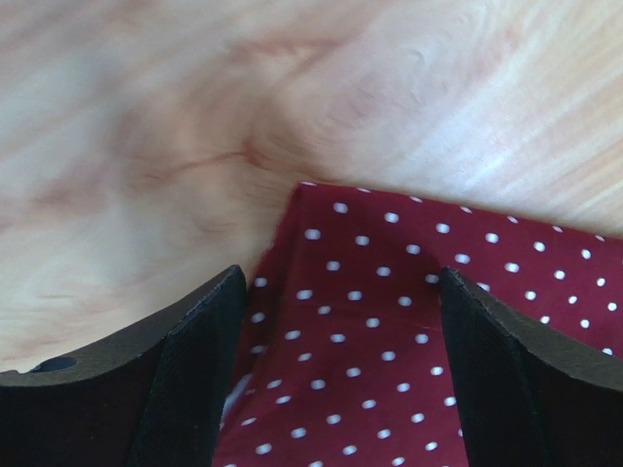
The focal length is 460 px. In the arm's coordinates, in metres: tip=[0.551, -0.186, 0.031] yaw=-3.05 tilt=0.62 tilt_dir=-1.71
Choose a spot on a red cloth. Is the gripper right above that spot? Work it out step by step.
Red cloth: pixel (346, 401)
Spot straight below the gripper: (340, 271)
Offset right in the image ≈ 0.002 m
Offset up in the image ≈ -0.050 m
Image right, in the arm's axes = (cos(yaw), sin(yaw)) = (cos(-3.05), sin(-3.05)) = (-0.996, -0.091)
Image up, in the arm's axes = (-sin(yaw), cos(yaw)) = (0.091, -0.996)
Move = offset right × image right + offset up × image up = 0.002 × (-0.996, -0.091) + (-0.050) × (0.091, -0.996) = (-0.007, 0.050) m
New position = tip + move = (0.551, -0.186) + (-0.007, 0.050) = (0.544, -0.136) m
Distance to move = √((-0.007)² + 0.050²) = 0.050 m
Lined up (within 0.02 m)? 0.050 ≥ 0.02, so no
